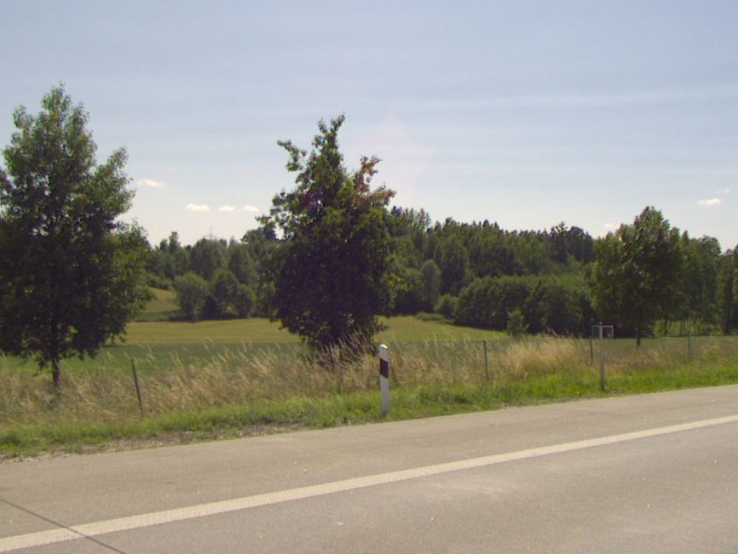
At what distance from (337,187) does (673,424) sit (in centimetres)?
1864

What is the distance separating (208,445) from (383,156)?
20685 mm

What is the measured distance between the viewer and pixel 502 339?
2245 cm

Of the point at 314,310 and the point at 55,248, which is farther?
the point at 314,310

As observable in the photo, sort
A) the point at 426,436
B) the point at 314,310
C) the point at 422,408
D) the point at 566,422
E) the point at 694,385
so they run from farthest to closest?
the point at 314,310, the point at 694,385, the point at 422,408, the point at 566,422, the point at 426,436

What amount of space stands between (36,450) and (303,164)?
71.6 ft

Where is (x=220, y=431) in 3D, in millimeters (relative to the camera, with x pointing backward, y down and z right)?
(-11420, 2037, -2049)

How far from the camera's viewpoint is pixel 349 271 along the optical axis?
2779cm

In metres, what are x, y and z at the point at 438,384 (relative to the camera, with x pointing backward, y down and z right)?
(-16.87, 2.04, 1.35)

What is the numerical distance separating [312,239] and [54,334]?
10.7 meters

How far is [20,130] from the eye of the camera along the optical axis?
2232 cm

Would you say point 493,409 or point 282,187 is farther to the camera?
point 282,187

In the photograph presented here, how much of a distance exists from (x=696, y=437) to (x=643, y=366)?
15588 millimetres

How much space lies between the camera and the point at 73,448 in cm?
940

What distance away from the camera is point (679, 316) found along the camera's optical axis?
147 feet

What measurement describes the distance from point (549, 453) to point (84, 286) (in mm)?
16026

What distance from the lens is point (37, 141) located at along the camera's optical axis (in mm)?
22045

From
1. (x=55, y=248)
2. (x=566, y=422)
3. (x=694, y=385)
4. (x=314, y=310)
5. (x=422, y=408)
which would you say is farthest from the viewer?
(x=314, y=310)

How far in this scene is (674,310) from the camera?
45.3 metres

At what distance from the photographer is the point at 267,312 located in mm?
29059

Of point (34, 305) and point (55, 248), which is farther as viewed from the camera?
point (55, 248)

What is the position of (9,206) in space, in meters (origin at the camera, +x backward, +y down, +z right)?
(-21.74, -1.82, -9.57)

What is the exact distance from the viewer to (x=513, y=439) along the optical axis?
10.4 m
